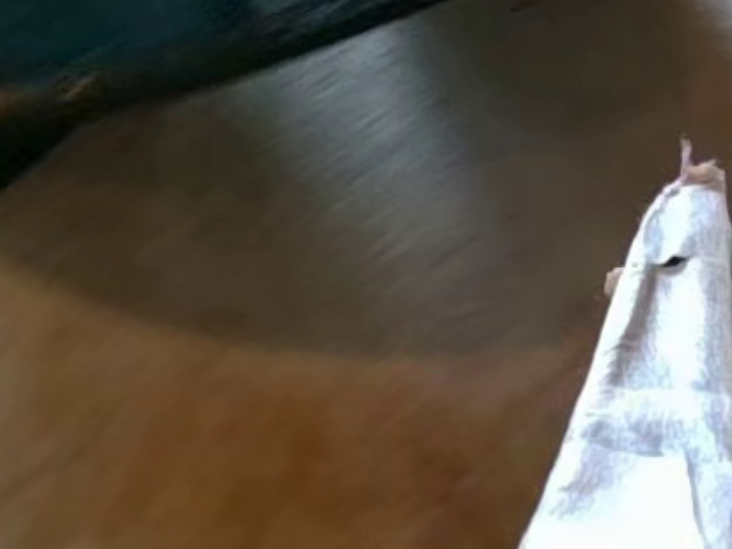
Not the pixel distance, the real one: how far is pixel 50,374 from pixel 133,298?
7.0 cm

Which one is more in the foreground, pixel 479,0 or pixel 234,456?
pixel 234,456

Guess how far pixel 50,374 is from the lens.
80.0 cm

